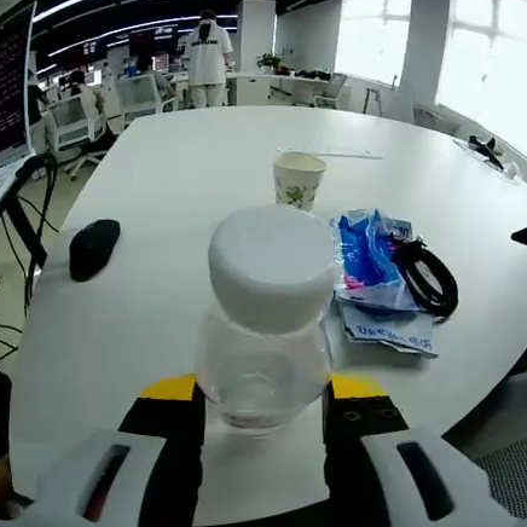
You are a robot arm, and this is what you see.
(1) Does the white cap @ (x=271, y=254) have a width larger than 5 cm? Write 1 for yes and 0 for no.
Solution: 0
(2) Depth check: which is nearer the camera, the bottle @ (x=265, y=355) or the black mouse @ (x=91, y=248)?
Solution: The bottle
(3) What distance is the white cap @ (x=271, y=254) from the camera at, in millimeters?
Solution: Around 59 mm
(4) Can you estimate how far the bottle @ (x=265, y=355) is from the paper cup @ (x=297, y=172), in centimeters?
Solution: Around 27.2 cm
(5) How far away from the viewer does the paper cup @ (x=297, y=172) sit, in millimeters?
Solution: Around 302 mm
